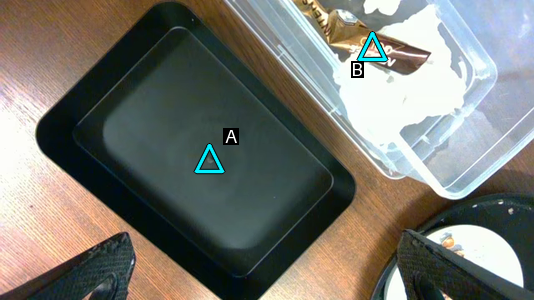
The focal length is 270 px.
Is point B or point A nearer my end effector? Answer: Point A.
